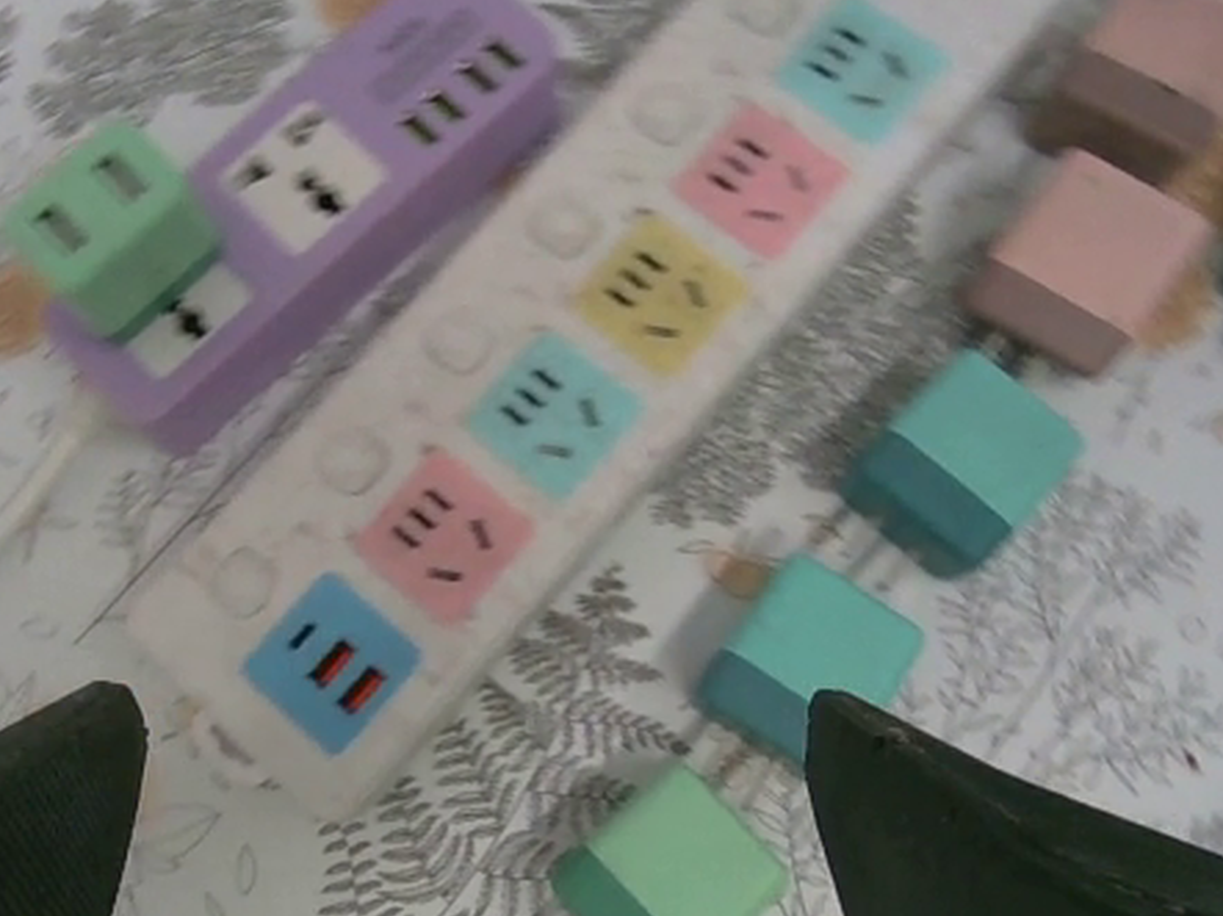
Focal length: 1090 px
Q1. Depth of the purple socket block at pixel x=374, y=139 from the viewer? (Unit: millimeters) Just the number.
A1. 294

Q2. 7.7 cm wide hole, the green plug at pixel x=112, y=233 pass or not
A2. yep

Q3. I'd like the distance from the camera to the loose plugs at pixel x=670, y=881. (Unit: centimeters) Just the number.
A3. 26.0

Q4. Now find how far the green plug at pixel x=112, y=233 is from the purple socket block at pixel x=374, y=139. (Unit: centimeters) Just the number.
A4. 8.5

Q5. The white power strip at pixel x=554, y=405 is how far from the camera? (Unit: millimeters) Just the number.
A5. 278

